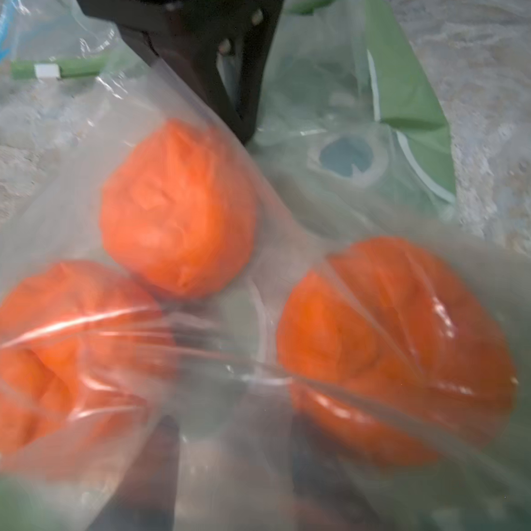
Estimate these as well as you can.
How far is the orange at column 179, row 197 from the tool's pointing line, up or down, in the wrist camera image? The vertical component of the orange at column 179, row 197's offset from the gripper axis, in the wrist image, is 5.1 cm up.
How far ahead of the fingertips, along the gripper's axis, is the orange at column 179, row 197? To be level with the orange at column 179, row 197, the gripper must still advance 6.1 cm.
Which way is the orange at column 179, row 197, left or right of the gripper jaws? In the photo, the orange at column 179, row 197 is found to the left of the gripper.
